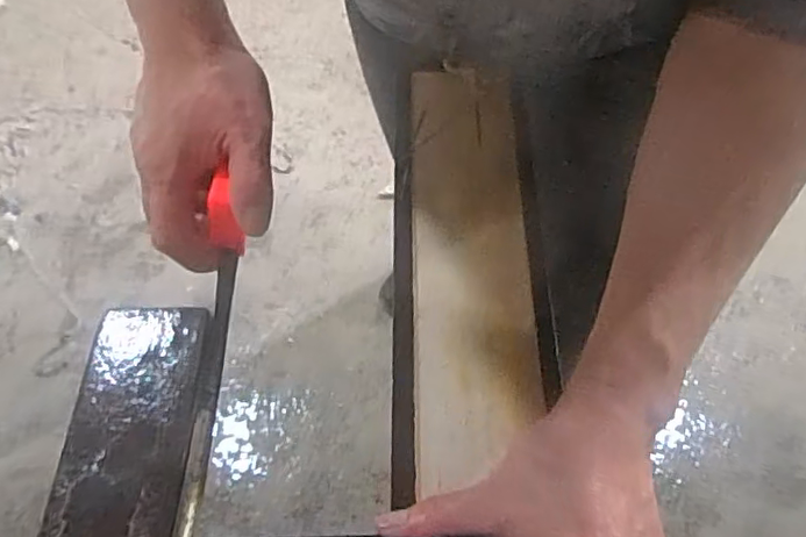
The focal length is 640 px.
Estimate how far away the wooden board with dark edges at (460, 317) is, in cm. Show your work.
Endpoints: (468, 75), (468, 484)
Real size ≈ 25.7 cm
Size in pixels = 484 − 75 = 409 px
Distance = focal length × real size / size in pixels = 640 × 25.7 / 409 = 40.2 cm
